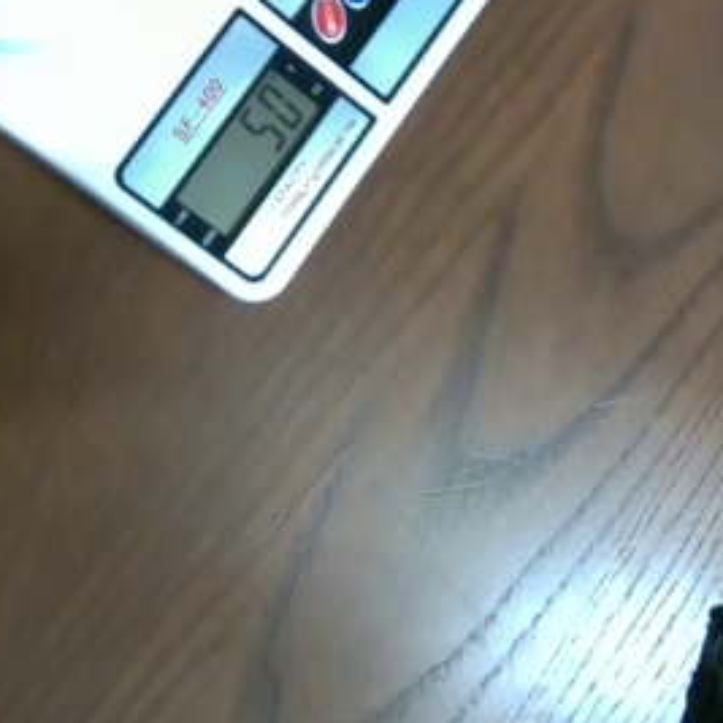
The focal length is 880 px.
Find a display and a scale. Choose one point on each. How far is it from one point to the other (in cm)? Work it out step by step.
Display: pixel (277, 112), depth ≈ 27.7 cm
Scale: pixel (207, 69), depth ≈ 27.2 cm
Offset in the image plane ≈ 2.5 cm
Depth offset = 27.7 − 27.2 = 0.5 cm
Straight-line distance = √(offset in the image plane² + depth offset²) = √(2.5² + 0.5²) = 2.5 cm
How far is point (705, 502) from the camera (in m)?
0.310
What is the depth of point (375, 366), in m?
0.296
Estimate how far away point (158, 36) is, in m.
0.268
